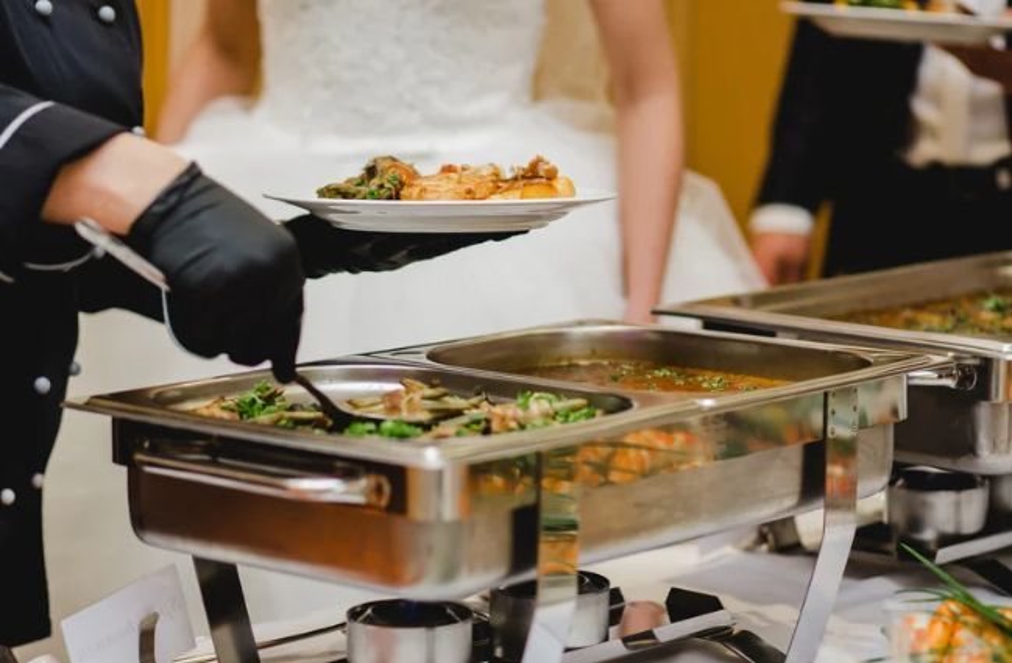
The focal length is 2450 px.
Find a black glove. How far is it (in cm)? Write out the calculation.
Location: (371, 245)
Edges: (300, 248), (521, 233)
Size in the image = sqrt((521 - 300)^2 + (248 - 233)^2) = 222 px
Actual size ≈ 18.1 cm
Distance from the camera = focal length * actual size / size in the image = 2450 * 18.1 / 222 = 199.8 cm
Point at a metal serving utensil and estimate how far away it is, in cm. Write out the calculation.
Location: (161, 284)
Edges: (77, 222), (342, 415)
Size in the image = sqrt((342 - 77)^2 + (415 - 222)^2) = 328 px
Actual size ≈ 22.0 cm
Distance from the camera = focal length * actual size / size in the image = 2450 * 22.0 / 328 = 164.3 cm
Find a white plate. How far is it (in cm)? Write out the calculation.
Location: (445, 211)
Edges: (267, 195), (613, 195)
Size in the image = 613 - 267 = 346 px
Actual size ≈ 26.5 cm
Distance from the camera = focal length * actual size / size in the image = 2450 * 26.5 / 346 = 187.6 cm
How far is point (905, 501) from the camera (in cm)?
227.4
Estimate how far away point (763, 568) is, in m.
2.29
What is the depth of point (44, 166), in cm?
170.2
